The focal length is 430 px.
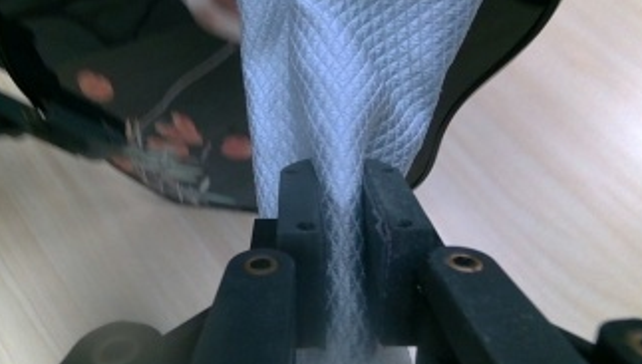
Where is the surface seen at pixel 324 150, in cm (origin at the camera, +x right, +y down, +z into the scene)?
(0.1, -0.7, 9.5)

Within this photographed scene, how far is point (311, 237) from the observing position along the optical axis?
0.249 ft

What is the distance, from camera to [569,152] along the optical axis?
0.318 m

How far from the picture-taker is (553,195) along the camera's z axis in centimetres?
30.6

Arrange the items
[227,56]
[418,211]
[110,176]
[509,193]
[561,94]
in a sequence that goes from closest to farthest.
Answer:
1. [418,211]
2. [227,56]
3. [110,176]
4. [509,193]
5. [561,94]

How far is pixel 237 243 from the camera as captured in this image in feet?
0.908

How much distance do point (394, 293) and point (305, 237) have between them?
1.9cm

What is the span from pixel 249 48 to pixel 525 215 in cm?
25.2

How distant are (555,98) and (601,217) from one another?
0.303ft

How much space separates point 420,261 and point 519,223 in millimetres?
251

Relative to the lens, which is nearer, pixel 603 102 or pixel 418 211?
pixel 418 211

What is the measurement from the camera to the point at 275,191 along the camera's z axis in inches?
4.31

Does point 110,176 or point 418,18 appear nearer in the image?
point 418,18

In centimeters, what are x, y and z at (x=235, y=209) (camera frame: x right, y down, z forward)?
(-5.6, 1.8, 28.1)

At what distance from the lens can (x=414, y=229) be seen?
0.076 m

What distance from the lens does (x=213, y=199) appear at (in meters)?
0.271

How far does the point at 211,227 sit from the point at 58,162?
116 millimetres

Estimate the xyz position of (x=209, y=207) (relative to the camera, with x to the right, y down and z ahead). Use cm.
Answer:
(-7.4, 1.7, 28.2)

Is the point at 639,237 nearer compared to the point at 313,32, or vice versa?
the point at 313,32

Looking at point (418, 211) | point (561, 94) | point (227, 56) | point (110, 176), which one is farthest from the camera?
point (561, 94)

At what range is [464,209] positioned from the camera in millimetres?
298

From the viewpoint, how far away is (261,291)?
0.062 metres

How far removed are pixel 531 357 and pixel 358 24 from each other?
0.240 feet
